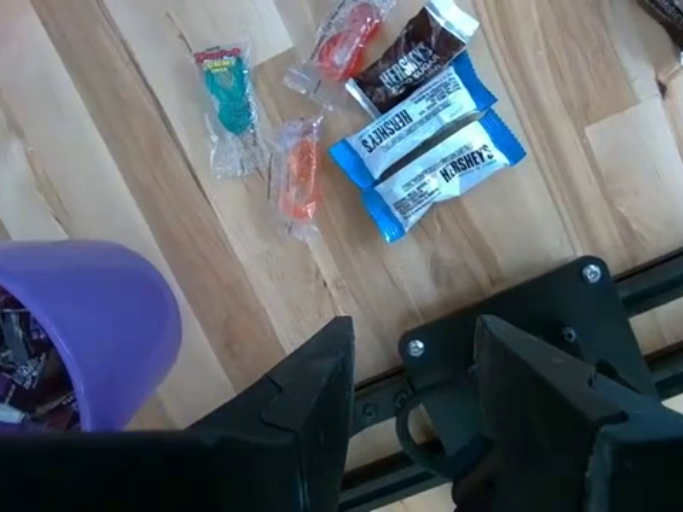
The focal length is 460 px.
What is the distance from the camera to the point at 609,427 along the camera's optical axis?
5.6 cm

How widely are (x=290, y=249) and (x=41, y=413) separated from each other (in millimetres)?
167

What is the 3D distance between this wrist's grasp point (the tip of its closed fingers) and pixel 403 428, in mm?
175

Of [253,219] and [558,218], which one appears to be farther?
[253,219]

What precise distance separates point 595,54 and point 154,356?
30.2 centimetres

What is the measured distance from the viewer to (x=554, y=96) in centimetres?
25.4

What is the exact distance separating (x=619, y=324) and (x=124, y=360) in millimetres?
260

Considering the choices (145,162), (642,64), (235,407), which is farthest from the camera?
(145,162)

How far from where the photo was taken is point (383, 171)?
10.17 inches

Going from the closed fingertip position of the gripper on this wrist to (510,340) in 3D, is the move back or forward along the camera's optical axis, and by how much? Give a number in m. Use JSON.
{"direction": "back", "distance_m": 0.020}

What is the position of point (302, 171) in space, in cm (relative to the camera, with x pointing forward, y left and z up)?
(26.7, 2.2, 4.8)

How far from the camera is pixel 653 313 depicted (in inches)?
10.43

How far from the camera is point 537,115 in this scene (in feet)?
0.843

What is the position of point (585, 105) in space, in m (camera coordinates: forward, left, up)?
(0.252, -0.140, 0.086)

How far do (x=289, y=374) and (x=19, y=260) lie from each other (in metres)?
0.188

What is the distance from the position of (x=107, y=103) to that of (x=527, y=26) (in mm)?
252

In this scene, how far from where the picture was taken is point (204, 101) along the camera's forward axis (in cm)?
28.2

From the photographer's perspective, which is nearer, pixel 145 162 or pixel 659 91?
pixel 659 91

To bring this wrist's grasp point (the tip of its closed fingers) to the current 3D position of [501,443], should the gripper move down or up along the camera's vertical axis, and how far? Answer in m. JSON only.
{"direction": "down", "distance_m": 0.018}

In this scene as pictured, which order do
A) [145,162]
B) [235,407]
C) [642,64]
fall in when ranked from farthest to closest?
[145,162] → [642,64] → [235,407]

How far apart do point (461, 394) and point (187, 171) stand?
21.3cm

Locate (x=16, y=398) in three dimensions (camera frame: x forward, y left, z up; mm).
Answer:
(271, 181, -80)

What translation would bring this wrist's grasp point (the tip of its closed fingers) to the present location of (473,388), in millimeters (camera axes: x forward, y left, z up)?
(152, -57, -58)

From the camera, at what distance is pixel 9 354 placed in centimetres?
27.3

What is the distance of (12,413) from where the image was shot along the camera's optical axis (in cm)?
27.6

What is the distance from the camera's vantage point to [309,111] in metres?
0.273

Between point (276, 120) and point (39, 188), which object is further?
point (39, 188)
